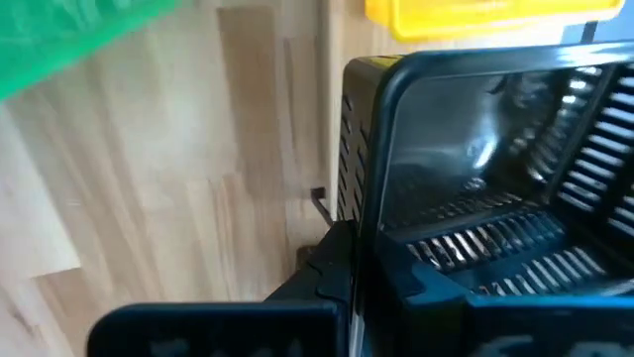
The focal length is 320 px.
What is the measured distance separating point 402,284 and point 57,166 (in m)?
0.25

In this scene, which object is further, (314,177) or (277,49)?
(314,177)

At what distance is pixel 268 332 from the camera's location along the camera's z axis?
0.04 meters

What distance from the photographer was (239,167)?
26.0 cm

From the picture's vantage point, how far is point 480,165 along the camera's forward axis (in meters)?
0.16

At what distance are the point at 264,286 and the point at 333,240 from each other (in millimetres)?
253

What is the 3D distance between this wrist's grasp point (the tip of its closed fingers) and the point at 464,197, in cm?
8.4

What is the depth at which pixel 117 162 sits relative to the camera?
0.748 ft

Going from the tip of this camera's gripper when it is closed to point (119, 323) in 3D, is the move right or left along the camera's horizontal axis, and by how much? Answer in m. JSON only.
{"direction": "left", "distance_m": 0.033}

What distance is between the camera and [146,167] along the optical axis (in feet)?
0.77

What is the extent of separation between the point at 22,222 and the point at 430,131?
0.28 metres

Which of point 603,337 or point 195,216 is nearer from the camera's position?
point 603,337

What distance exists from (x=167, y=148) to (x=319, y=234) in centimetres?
15.7

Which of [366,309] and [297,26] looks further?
[297,26]

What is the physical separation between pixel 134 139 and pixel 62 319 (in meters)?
0.17

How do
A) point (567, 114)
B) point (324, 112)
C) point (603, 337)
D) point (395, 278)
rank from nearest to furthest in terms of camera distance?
point (603, 337), point (395, 278), point (567, 114), point (324, 112)

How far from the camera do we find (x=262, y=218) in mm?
286

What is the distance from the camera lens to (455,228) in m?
0.16

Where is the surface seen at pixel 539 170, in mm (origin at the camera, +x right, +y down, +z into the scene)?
(114, -5, 167)

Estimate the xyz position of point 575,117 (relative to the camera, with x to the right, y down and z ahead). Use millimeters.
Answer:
(125, -31, 157)

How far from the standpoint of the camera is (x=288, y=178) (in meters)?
0.28

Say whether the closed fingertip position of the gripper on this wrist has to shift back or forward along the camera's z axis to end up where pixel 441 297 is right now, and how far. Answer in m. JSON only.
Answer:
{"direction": "back", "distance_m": 0.050}

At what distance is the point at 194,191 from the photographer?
0.26 meters

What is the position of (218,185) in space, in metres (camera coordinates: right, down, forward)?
(-0.084, 0.005, 0.261)

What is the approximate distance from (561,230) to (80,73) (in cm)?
29.1

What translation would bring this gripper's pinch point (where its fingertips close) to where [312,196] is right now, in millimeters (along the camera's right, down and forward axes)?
(-19, -3, 185)

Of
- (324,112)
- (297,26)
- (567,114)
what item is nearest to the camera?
(567,114)
